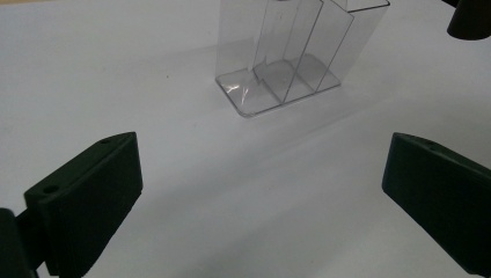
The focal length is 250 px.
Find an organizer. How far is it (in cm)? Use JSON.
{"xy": [292, 42], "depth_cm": 18.1}
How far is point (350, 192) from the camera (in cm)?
19.3
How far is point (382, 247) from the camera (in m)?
0.171
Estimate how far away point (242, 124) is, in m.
0.215
